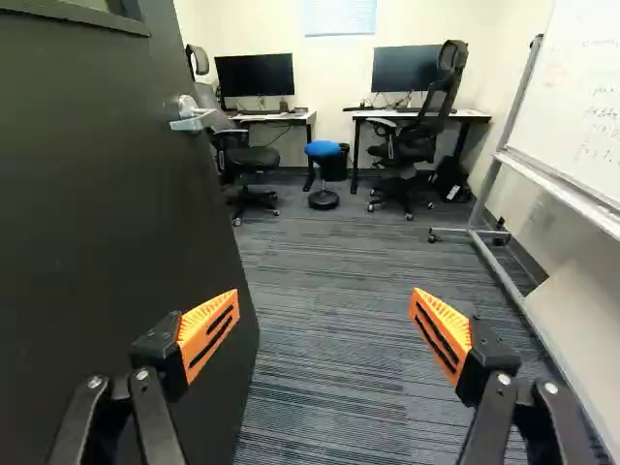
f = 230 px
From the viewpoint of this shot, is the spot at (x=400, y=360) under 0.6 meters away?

no

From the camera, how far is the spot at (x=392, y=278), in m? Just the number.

1.47

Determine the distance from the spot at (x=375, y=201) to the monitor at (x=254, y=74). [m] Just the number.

1.79

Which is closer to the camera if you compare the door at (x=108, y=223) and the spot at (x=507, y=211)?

door at (x=108, y=223)

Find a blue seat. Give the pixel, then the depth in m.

(x=322, y=149), 1.92 meters

